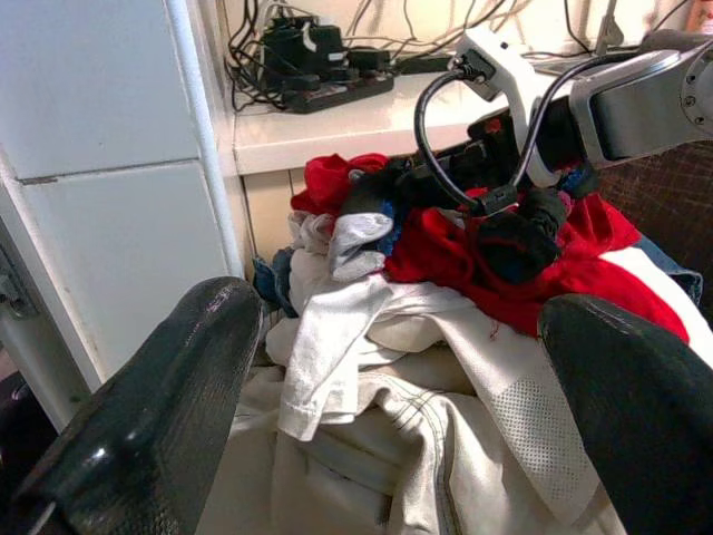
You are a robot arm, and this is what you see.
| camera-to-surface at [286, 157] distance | 57.2 cm. |
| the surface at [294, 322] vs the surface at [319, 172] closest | The surface at [294, 322]. |
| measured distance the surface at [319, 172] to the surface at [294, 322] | 14.5 cm. |
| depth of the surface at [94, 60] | 27.1 cm. |
